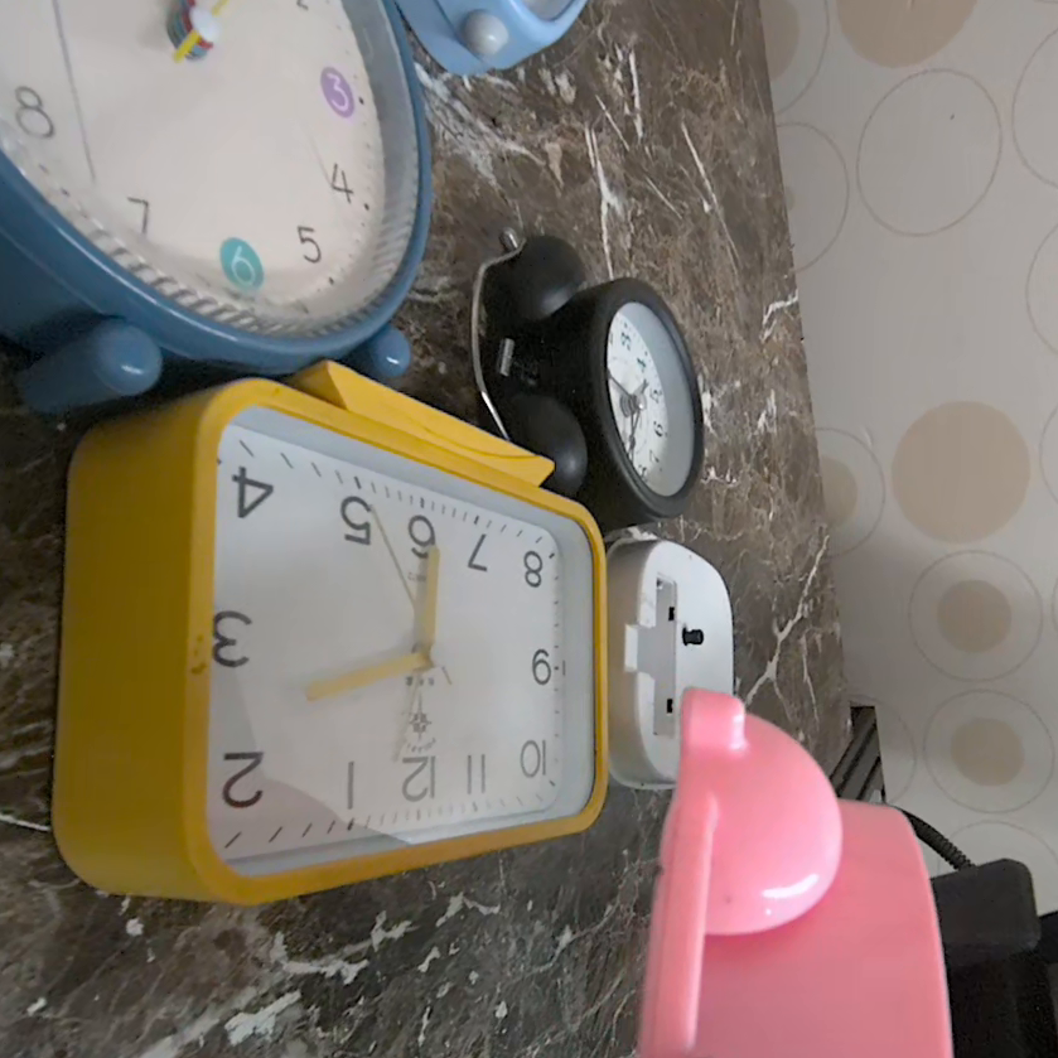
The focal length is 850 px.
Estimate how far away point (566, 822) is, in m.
0.256
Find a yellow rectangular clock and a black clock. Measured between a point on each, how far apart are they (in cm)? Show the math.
Yellow rectangular clock: at (328, 677), depth ≈ 19.3 cm
Black clock: at (589, 378), depth ≈ 27.4 cm
Offset in the image plane ≈ 10.1 cm
Depth offset = 27.4 - 19.3 = 8.1 cm
Distance = sqrt(offset in the image plane^2 + depth offset^2) = sqrt(10.1^2 + 8.1^2) = 12.9 cm
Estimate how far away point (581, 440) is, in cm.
27.2
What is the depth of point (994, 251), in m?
0.631
